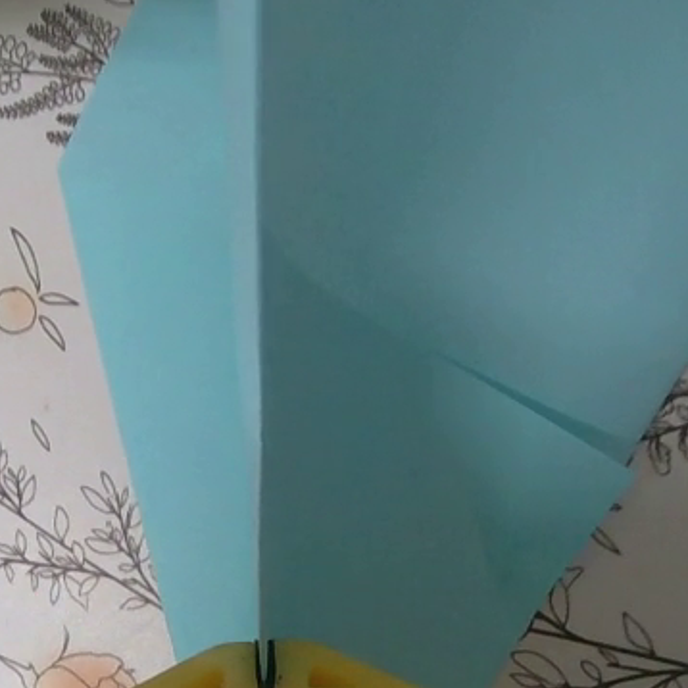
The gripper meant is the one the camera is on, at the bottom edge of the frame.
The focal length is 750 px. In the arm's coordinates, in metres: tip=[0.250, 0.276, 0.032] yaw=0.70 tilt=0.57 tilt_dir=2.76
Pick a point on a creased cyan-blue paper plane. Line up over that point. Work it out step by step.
Creased cyan-blue paper plane: at (423, 198)
Spot straight below the gripper: (298, 643)
Gap right in the picture ~ 0.020 m
Gap up in the picture ~ 0.064 m
Picture right, in the arm's axes = (cos(yaw), sin(yaw)) = (cos(0.70), sin(0.70)) = (0.765, 0.644)
Picture up, in the arm's axes = (-sin(yaw), cos(yaw)) = (-0.644, 0.765)
Move = gap right * picture right + gap up * picture up = 0.020 * (0.765, 0.644) + 0.064 * (-0.644, 0.765) = (-0.026, 0.062) m
New position = tip + move = (0.250, 0.276) + (-0.026, 0.062) = (0.224, 0.338) m
Distance to move = sqrt((-0.026)**2 + 0.062**2) = 0.067 m
Already lined up (within 0.02 m)? 0.067 >= 0.02, so no
